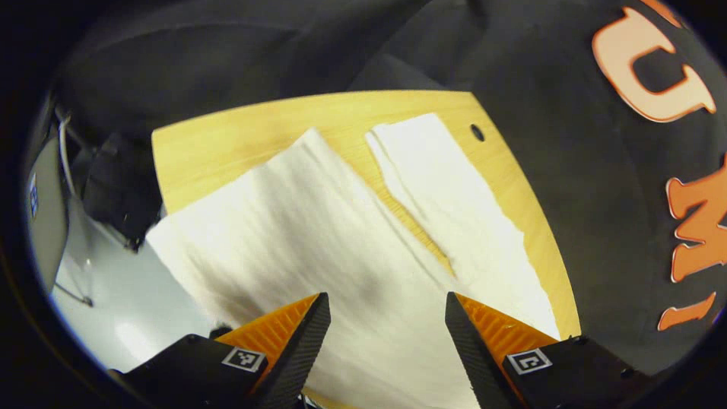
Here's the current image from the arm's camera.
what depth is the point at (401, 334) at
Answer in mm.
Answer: 279 mm.
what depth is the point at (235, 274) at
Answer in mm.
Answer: 222 mm.
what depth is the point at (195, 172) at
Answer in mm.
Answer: 238 mm.
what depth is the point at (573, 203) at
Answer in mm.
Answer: 528 mm.
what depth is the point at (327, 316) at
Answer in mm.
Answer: 147 mm.
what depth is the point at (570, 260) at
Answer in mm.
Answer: 600 mm.
